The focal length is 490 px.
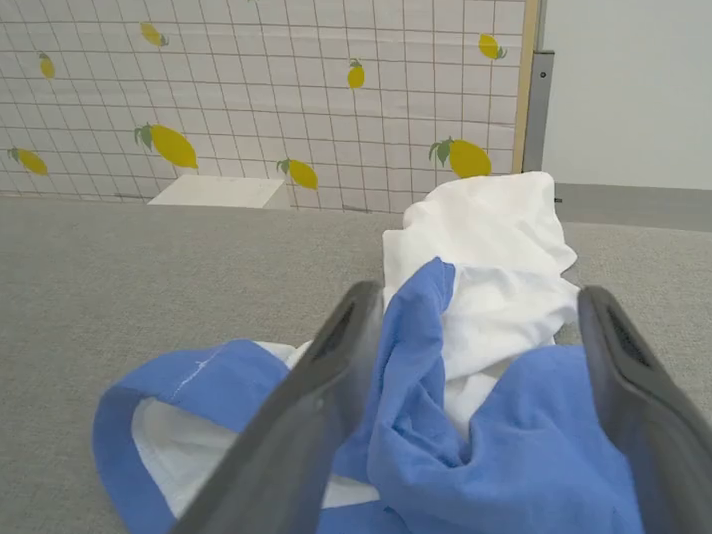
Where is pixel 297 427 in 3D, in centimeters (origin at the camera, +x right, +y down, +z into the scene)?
(-0.8, 2.3, 7.4)

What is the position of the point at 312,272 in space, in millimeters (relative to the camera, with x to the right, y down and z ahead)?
(-33, 4, 402)

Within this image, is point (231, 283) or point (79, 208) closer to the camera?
point (231, 283)

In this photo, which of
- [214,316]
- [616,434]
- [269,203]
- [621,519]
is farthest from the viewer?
[269,203]

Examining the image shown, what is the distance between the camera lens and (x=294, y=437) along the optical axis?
7.2 cm

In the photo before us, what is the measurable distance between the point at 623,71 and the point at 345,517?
3.301 feet

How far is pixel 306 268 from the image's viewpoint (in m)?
0.41

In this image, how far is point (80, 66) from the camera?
3.376ft

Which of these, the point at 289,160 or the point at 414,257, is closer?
the point at 414,257

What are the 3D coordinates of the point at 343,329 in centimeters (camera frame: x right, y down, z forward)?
(-0.2, 1.2, 9.4)

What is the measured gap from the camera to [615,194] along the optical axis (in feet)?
3.64

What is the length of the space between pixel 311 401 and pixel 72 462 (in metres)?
0.26

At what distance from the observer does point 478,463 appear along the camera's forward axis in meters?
0.20

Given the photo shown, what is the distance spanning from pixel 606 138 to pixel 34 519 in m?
1.08

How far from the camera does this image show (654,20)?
0.84 m

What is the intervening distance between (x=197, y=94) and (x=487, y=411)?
931mm

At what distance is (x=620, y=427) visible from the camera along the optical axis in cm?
7.4

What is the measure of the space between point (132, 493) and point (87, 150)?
1056mm

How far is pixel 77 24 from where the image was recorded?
977mm

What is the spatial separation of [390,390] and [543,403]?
0.08 metres

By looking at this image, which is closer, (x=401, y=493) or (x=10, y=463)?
(x=401, y=493)

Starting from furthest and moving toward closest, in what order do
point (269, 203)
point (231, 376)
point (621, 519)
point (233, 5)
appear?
point (269, 203) > point (233, 5) > point (231, 376) > point (621, 519)

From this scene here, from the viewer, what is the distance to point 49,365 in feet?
1.14
